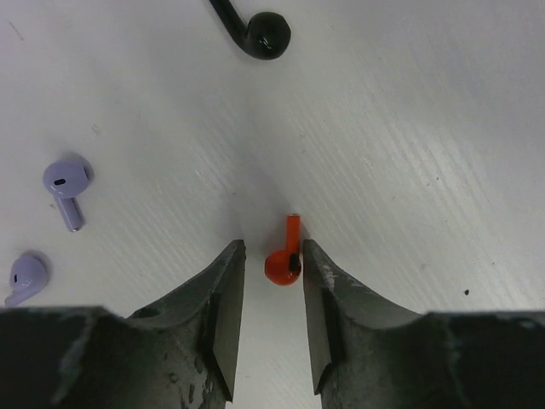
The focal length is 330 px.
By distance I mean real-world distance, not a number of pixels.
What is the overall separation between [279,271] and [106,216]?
82 millimetres

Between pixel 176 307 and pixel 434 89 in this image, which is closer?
pixel 176 307

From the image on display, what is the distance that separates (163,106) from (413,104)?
0.097 meters

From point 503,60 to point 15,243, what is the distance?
22.1cm

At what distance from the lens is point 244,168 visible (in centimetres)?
13.8

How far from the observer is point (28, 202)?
0.148 metres

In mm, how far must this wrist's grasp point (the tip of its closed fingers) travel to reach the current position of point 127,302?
80

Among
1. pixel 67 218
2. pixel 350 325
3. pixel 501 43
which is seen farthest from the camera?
pixel 67 218

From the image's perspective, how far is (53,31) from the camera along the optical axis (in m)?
0.123

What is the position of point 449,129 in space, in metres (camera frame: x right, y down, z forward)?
(0.067, -0.029, 0.129)

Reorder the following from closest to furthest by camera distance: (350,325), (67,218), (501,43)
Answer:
(350,325)
(501,43)
(67,218)

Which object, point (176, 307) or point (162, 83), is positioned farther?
point (162, 83)

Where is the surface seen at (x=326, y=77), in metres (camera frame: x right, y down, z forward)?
(0.018, -0.048, 0.124)

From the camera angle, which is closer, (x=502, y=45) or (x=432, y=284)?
(x=502, y=45)

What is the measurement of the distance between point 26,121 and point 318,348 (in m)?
0.144

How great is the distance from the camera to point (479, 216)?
141 millimetres

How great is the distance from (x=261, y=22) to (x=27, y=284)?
0.153 meters

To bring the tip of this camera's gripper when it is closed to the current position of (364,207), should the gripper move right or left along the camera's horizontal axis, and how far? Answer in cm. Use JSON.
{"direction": "right", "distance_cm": 3.9}

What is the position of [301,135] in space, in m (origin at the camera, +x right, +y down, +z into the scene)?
(0.010, -0.027, 0.132)

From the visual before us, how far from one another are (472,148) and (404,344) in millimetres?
115

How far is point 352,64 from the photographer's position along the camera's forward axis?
12.3 cm

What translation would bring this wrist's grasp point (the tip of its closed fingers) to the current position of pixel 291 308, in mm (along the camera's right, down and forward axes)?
(9, 32, 13)

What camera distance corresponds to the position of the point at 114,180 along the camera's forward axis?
0.142 m

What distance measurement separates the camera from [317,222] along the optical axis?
0.145 metres

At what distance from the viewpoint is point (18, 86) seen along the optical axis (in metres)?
0.131

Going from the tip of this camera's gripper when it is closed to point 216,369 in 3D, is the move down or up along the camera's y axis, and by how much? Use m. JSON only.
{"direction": "down", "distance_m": 0.022}

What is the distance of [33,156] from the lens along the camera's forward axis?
0.140 m
